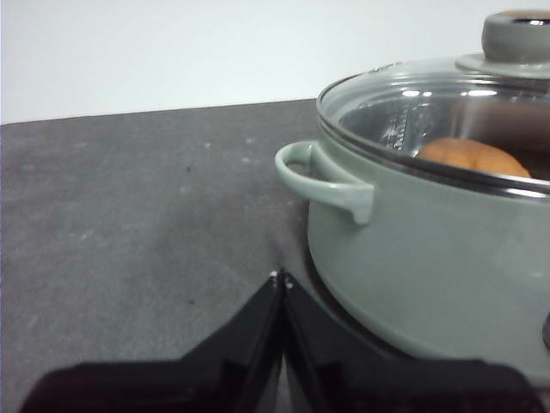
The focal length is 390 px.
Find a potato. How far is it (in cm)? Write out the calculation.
Position in the image: (474, 159)
Opposite edges: (425, 145), (522, 165)
Span in pixels = √((522 - 425)² + (165 - 145)²) = 99 px
Real span ≈ 7.8 cm
Depth = focal length · real span / span in pixels = 390 · 7.8 / 99 = 30.7 cm
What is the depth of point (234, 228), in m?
0.392
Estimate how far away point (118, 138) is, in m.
0.627
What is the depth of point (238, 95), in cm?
77.3
